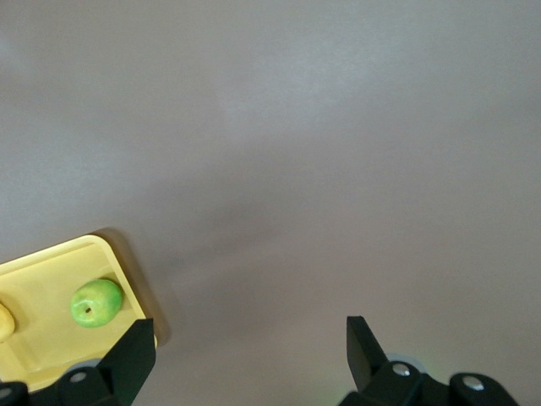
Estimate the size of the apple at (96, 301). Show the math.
Real size ≈ 8.2 cm
Opposite edges: (96, 279), (96, 326)
Size in the image = 326 - 279 = 47 px
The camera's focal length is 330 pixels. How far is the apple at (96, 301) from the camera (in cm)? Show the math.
Distance from the camera = focal length · real size / size in the image = 330 · 8.2 / 47 = 57.6 cm
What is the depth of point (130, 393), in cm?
12.1
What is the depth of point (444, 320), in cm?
63.8
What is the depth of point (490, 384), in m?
0.09
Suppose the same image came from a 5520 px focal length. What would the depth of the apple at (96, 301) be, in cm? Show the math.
Distance from the camera = focal length · real size / size in the image = 5520 · 8.2 / 47 = 963.1 cm
